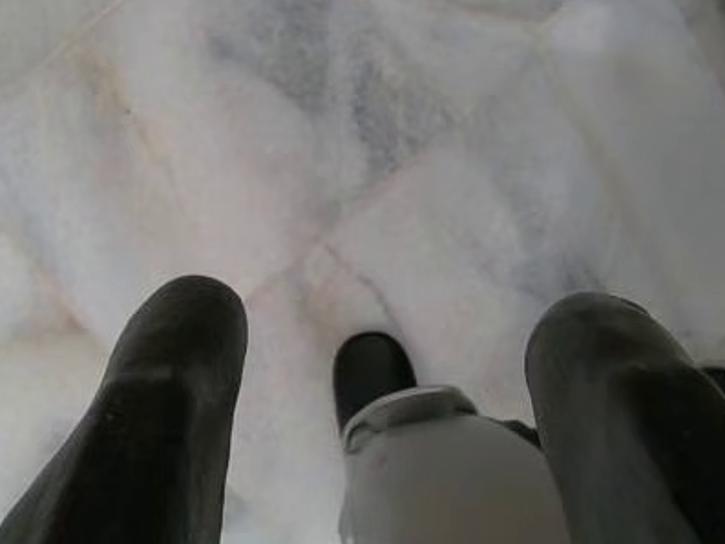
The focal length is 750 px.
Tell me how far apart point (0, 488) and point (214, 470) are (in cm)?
61.4

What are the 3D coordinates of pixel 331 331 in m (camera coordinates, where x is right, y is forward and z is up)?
(-0.026, 0.611, -0.049)

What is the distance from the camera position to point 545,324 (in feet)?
0.34

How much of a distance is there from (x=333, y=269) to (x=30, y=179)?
0.26 metres

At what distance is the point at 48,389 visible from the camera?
60.2 cm

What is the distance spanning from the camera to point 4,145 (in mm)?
604

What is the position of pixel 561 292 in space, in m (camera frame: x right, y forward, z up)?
(0.166, 0.620, -0.017)

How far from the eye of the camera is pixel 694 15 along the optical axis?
2.052 feet

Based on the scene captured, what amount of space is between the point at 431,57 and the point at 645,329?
0.56m

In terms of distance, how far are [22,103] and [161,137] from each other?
120 millimetres

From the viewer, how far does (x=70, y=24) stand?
0.61 m

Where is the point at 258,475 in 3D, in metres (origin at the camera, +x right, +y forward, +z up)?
(-0.087, 0.604, -0.169)

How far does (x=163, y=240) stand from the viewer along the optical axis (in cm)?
60.8

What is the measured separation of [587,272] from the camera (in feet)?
2.04

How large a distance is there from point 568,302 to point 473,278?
0.52 meters

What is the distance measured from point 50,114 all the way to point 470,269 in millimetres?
374

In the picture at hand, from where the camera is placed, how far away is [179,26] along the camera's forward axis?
610 mm

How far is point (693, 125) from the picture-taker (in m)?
0.62
